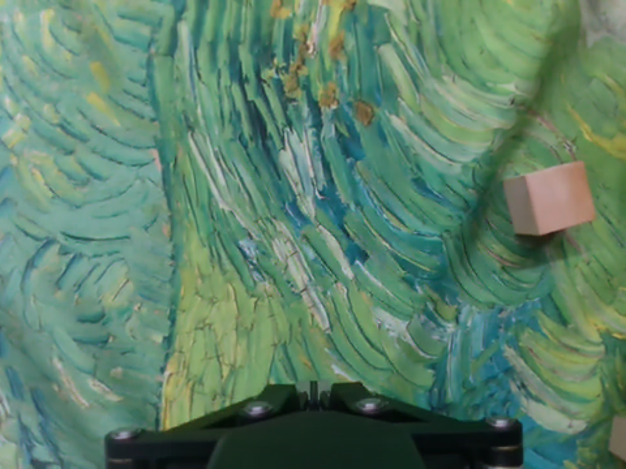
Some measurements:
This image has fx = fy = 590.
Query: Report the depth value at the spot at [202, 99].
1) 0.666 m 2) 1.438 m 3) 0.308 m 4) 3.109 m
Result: 3
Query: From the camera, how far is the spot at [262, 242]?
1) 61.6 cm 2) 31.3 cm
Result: 2
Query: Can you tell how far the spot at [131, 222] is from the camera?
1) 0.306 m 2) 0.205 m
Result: 1
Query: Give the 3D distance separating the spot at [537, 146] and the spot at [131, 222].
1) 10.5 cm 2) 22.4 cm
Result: 2
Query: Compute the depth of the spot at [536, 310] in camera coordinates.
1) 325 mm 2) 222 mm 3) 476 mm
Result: 1
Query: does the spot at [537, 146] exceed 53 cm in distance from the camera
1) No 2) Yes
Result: 1
